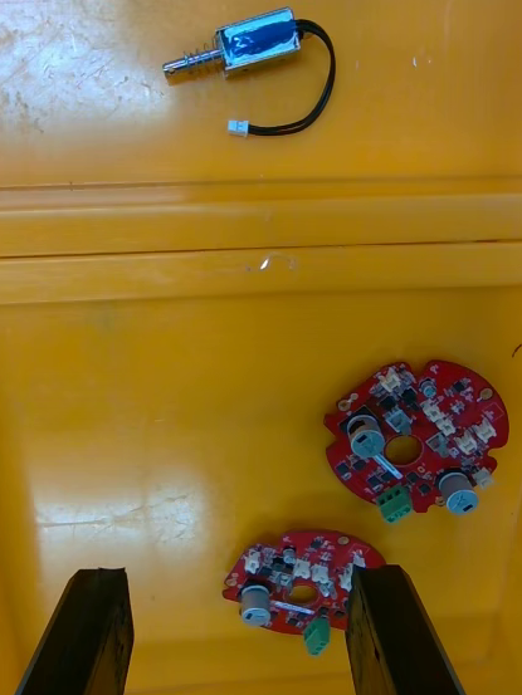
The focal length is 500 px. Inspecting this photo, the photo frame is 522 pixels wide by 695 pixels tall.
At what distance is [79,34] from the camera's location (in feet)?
0.63

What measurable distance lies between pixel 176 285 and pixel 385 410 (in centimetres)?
13.5

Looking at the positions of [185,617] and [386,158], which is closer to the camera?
[386,158]

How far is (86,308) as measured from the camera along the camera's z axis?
22.6 centimetres

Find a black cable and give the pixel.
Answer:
(328, 76)

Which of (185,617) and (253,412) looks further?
(185,617)

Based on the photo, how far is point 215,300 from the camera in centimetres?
23.1

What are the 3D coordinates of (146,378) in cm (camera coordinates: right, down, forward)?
(-5.6, 1.5, 24.1)

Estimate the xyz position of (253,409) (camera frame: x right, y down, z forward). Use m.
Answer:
(-0.004, 0.031, 0.251)

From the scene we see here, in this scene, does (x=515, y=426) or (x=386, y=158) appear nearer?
(x=386, y=158)

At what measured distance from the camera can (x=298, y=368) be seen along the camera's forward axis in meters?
0.25

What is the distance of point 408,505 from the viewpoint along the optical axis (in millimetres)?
265

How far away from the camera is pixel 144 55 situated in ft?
0.65

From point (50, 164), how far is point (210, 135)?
69 mm

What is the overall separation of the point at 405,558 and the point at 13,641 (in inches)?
9.31

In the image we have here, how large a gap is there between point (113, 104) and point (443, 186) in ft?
0.48

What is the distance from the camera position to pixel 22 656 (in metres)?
0.29

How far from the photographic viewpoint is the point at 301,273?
0.545ft
